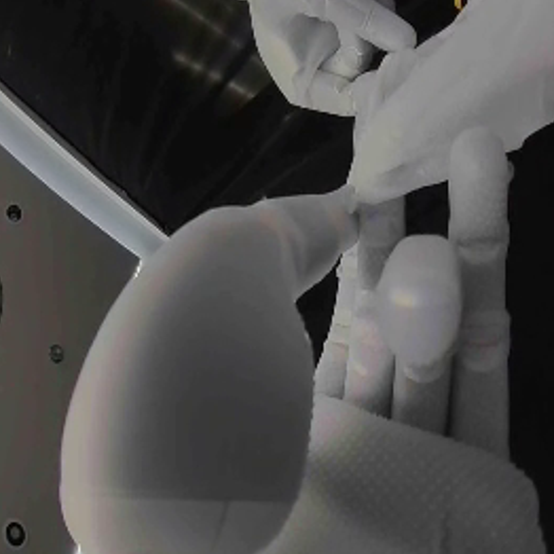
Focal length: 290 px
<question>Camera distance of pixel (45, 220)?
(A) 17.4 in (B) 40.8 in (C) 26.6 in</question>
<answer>(B)</answer>
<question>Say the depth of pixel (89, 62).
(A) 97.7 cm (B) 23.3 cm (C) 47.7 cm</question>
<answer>(A)</answer>
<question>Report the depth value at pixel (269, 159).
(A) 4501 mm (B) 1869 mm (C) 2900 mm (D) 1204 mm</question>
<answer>(D)</answer>
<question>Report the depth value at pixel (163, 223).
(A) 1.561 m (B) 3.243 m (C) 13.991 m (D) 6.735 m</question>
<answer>(A)</answer>
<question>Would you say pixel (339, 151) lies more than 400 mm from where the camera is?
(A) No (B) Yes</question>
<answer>(B)</answer>
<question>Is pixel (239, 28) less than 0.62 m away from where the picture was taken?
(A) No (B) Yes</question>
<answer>(A)</answer>
